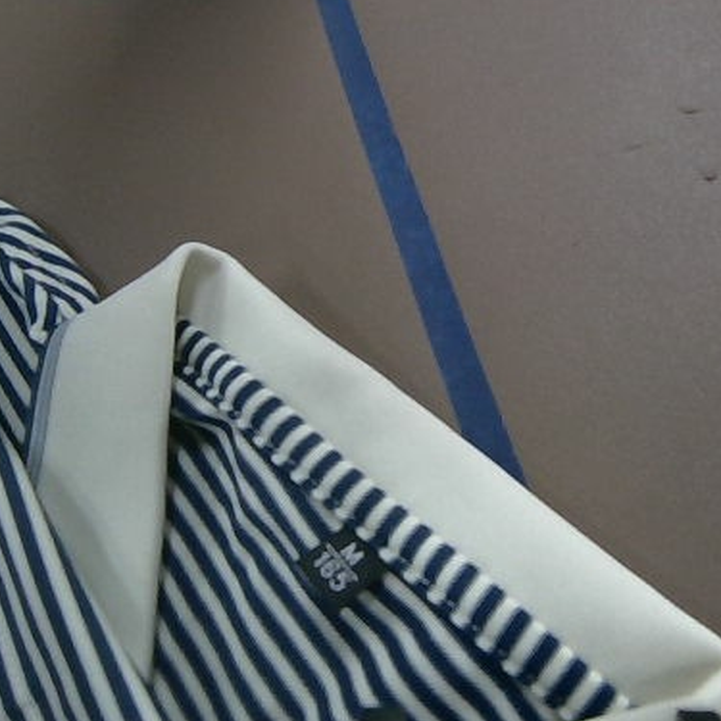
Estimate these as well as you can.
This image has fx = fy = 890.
Not the length, the width: how wide is the size tag at pixel column 343, row 566?

0.5 in

How far from the camera would you say the size tag at pixel column 343, row 566 is?

7.2 in

